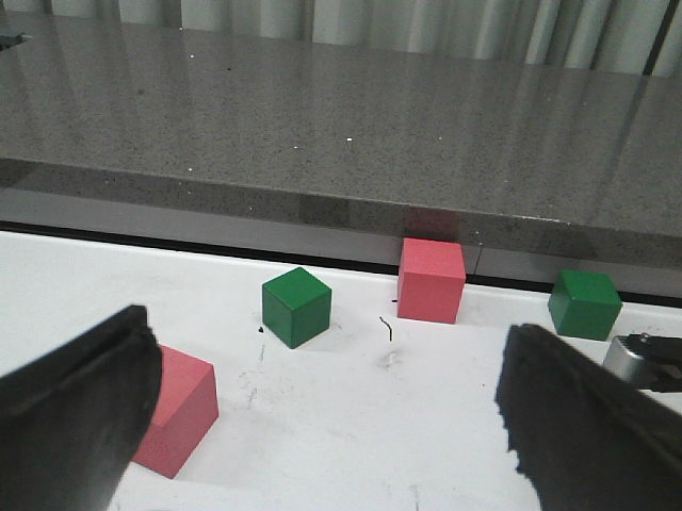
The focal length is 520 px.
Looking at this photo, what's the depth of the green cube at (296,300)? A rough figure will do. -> The depth is 48 centimetres.
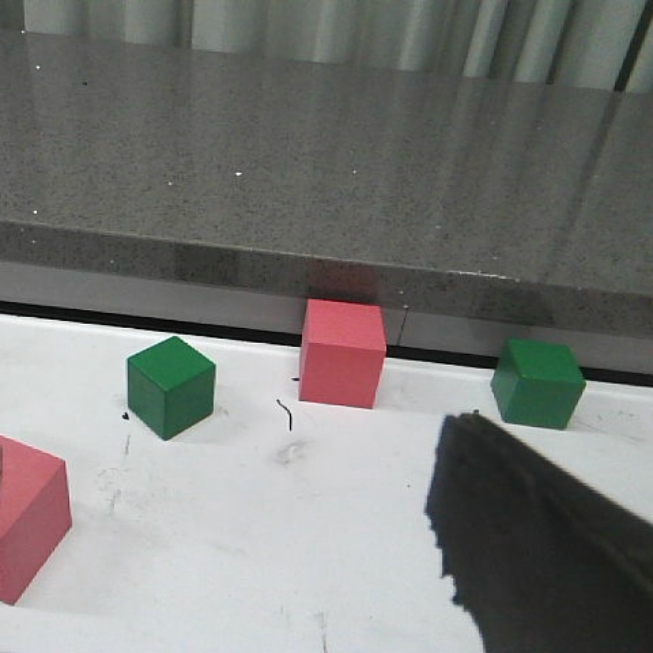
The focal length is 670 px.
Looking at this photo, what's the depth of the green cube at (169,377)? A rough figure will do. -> The depth is 48 centimetres.
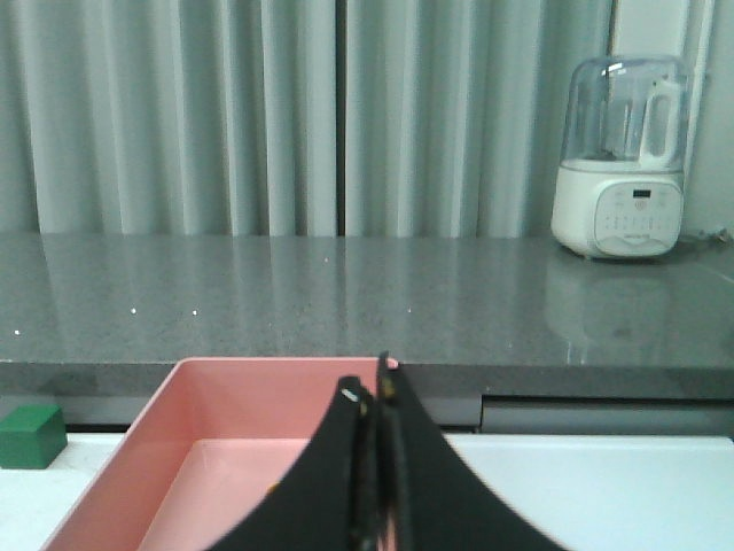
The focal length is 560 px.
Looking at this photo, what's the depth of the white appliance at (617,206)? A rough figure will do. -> The depth is 97 centimetres.
